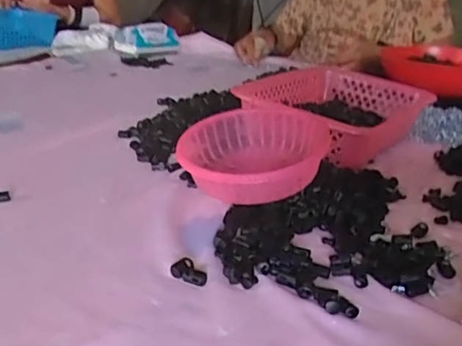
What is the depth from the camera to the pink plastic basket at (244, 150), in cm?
64.1
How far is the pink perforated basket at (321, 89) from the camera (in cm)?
85.9
